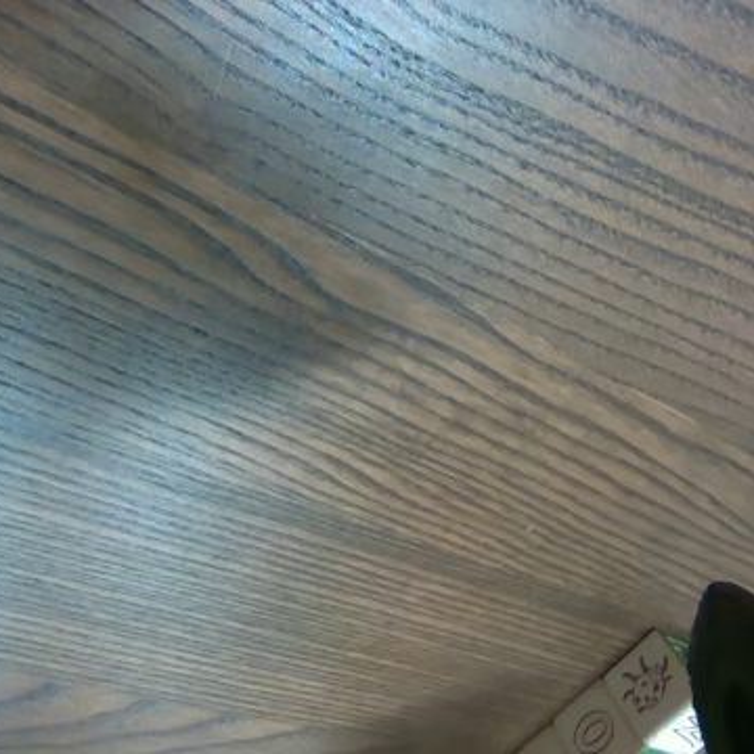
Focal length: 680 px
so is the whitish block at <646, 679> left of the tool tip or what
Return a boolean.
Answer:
False
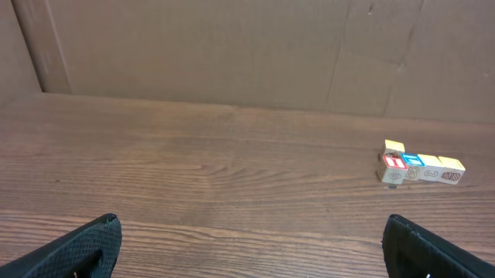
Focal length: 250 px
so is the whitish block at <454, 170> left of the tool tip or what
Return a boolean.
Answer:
False
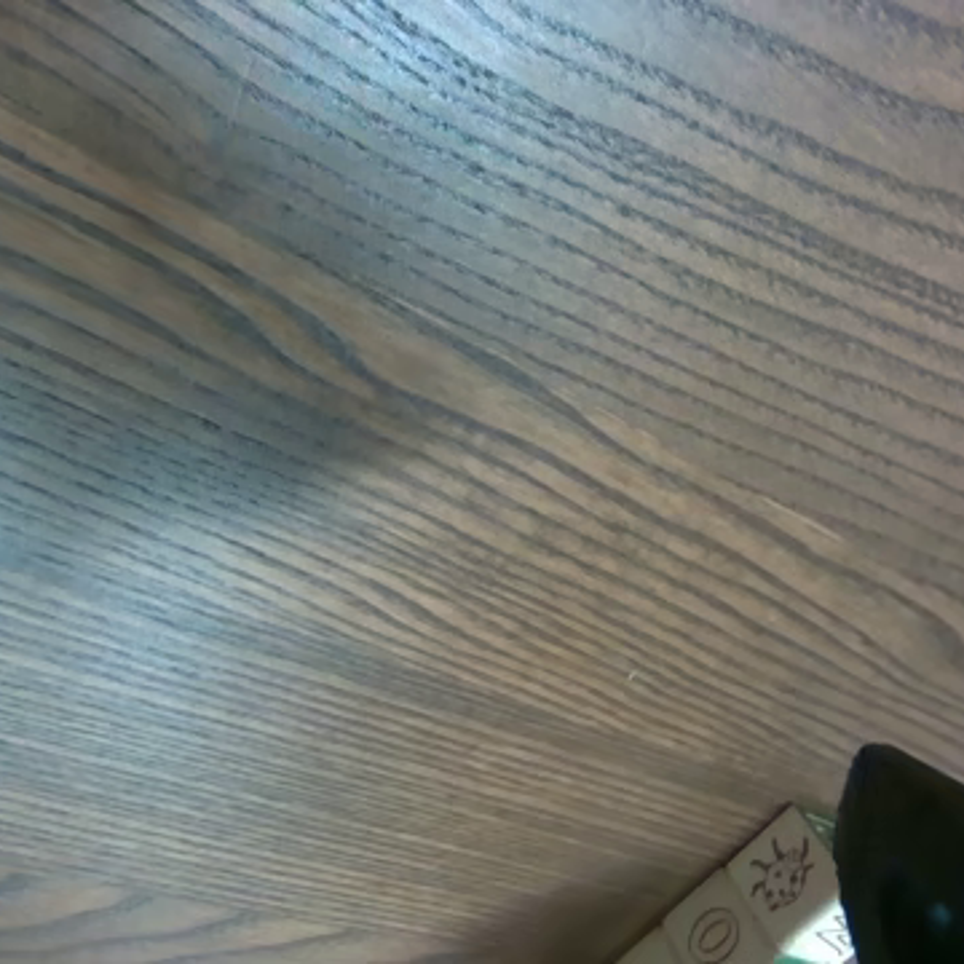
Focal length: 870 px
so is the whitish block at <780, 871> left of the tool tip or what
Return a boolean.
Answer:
False
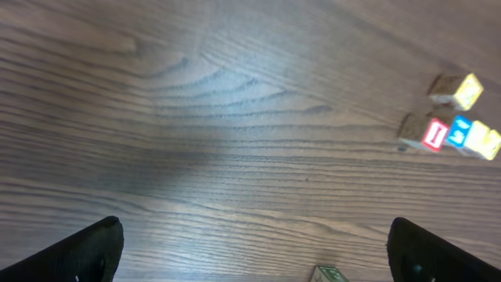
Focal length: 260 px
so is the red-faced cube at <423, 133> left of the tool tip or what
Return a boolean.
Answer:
False
